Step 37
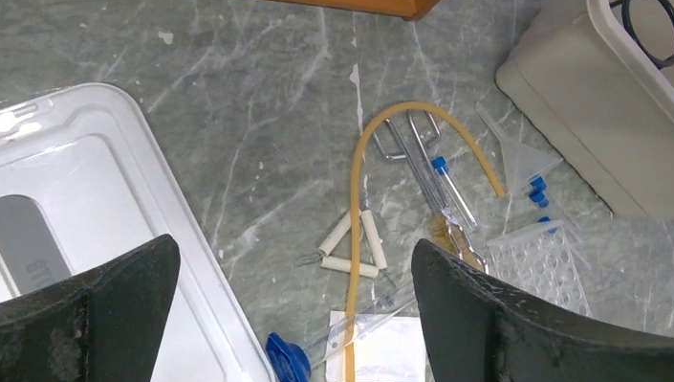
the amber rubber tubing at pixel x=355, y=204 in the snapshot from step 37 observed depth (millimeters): 369
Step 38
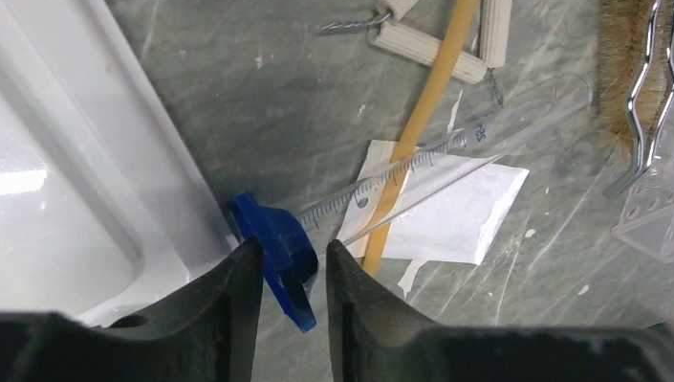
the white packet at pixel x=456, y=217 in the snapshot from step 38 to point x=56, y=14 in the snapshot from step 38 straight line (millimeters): 188
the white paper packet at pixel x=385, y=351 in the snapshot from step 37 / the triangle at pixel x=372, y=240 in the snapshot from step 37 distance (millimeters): 98
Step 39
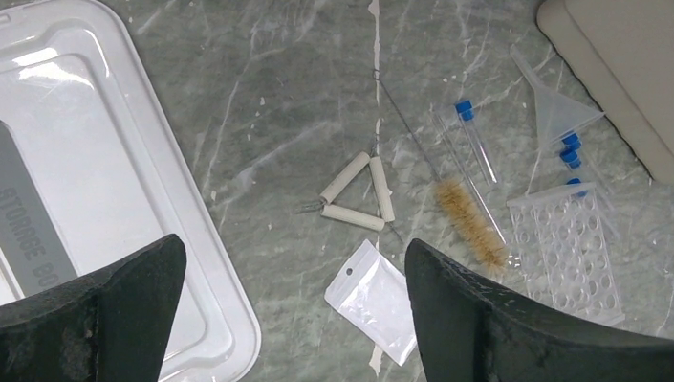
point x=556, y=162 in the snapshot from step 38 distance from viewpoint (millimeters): 238
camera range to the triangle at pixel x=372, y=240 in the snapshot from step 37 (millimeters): 378
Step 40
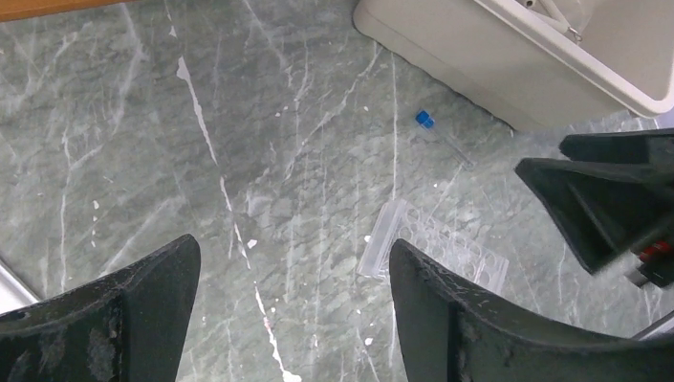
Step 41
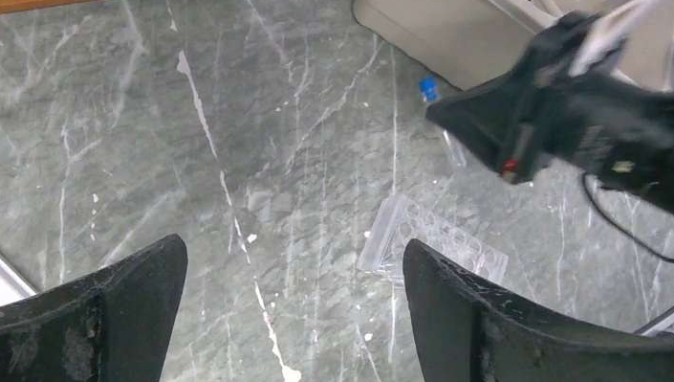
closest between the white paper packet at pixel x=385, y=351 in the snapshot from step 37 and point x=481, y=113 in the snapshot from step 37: white paper packet at pixel x=385, y=351 in the snapshot from step 37
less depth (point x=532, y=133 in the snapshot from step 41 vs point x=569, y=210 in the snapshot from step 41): point x=532, y=133 in the snapshot from step 41
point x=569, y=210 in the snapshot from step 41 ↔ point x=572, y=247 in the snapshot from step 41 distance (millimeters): 43
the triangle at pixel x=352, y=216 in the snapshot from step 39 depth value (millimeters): 336
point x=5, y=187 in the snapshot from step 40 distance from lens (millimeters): 292
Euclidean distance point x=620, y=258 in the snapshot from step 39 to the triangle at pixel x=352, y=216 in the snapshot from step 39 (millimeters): 315
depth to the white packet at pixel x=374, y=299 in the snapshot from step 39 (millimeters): 339
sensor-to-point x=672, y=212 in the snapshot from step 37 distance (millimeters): 464
